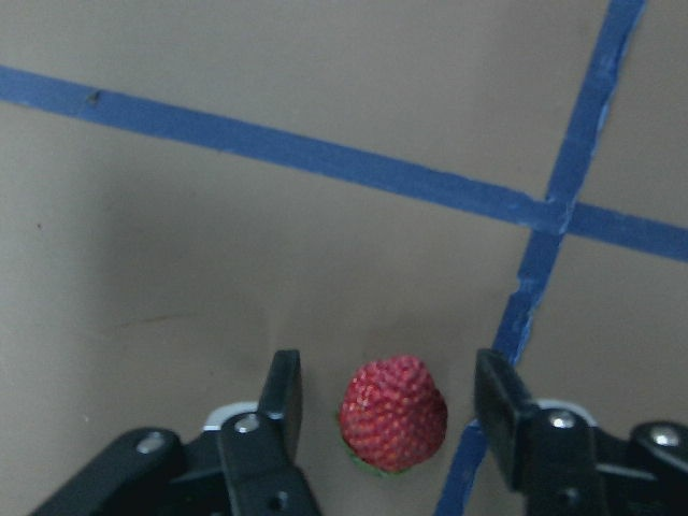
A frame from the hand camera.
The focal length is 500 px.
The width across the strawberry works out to 3 centimeters.
